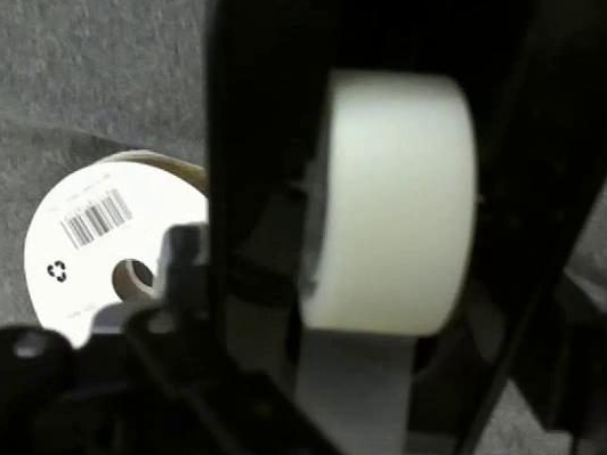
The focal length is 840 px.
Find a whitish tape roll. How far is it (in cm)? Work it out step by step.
Location: (395, 176)
Edge pixels: (377, 333), (406, 74)
Size in pixels = √((406 − 377)² + (333 − 74)²) = 261 px
True size ≈ 4.0 cm
Distance = focal length × true size / size in pixels = 840 × 4.0 / 261 = 12.9 cm
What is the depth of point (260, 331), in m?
0.144
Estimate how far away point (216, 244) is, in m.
0.136
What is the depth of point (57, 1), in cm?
34.4
